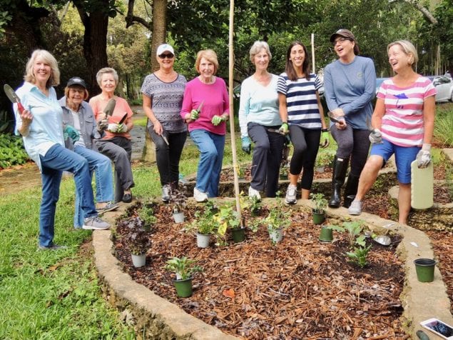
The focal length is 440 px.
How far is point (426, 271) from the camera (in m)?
2.762
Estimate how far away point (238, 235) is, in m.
3.826
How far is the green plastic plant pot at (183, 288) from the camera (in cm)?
294.7
